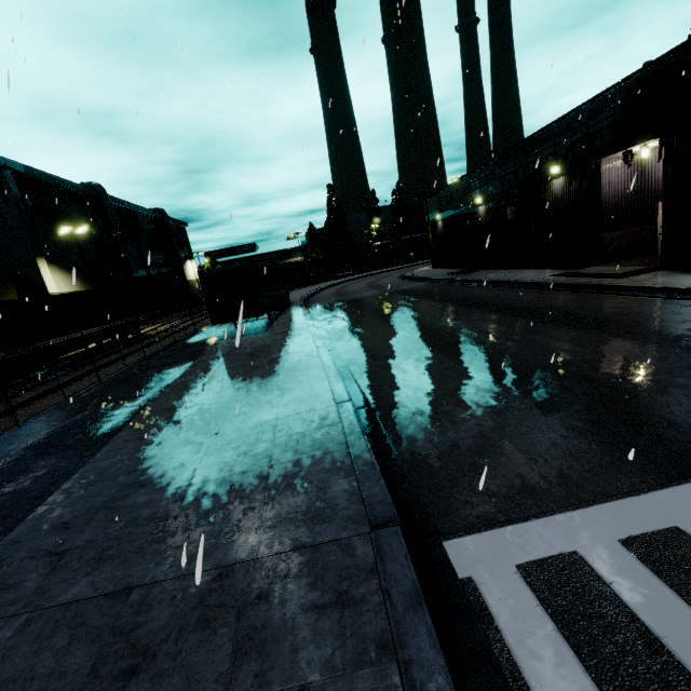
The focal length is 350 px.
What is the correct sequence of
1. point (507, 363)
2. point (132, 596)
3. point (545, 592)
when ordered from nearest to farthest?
point (545, 592), point (132, 596), point (507, 363)

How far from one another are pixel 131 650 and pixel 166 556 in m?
1.01

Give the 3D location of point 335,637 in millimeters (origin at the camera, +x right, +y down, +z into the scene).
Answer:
(-82, 2321, 2746)

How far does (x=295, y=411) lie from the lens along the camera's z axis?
727cm

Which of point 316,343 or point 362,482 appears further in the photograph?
point 316,343

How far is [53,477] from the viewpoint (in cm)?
730

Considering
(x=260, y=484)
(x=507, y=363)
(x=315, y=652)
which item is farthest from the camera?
(x=507, y=363)

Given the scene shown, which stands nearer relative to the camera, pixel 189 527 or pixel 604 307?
pixel 189 527

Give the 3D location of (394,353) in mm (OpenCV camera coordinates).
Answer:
(1562, 257, 10984)

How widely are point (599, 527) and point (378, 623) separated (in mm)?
2505

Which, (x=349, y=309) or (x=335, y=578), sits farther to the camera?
(x=349, y=309)

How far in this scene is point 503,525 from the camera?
12.5ft

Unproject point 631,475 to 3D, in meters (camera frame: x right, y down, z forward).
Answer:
(3.43, 1.56, 4.15)

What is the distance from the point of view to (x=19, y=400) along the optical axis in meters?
13.5

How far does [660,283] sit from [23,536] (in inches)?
709

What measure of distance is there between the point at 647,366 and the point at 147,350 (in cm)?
2207

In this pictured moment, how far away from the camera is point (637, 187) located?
16.8 meters

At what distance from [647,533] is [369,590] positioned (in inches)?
110

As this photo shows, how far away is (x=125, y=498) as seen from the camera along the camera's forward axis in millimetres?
5273

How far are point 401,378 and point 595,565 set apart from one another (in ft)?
18.9

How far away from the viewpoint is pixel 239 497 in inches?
187

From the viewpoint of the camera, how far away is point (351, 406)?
693 cm

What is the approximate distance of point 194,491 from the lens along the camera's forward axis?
5.09m
